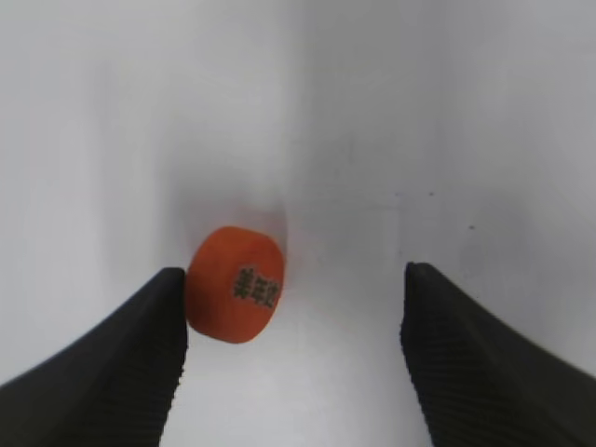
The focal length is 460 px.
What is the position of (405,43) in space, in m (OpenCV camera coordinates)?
(0.028, -0.044, 0.124)

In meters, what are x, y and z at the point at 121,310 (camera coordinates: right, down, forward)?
(-0.036, 0.021, 0.094)

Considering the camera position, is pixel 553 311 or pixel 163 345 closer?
pixel 163 345

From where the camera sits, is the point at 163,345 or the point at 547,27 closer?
the point at 163,345

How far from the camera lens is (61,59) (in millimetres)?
130

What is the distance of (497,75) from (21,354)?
6.45 inches

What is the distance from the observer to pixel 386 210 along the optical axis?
5.13 inches

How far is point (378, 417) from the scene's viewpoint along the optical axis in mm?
140

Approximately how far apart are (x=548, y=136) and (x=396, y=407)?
0.293 ft

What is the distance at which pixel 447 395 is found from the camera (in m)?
0.09

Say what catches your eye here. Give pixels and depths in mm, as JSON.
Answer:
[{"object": "cap", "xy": [235, 284], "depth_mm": 112}]

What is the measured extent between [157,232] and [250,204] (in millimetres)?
29

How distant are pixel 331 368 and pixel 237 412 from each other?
0.107 feet

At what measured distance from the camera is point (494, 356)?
7.8cm

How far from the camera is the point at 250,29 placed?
0.13m

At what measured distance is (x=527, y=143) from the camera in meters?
0.12

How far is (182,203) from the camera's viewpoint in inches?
5.28
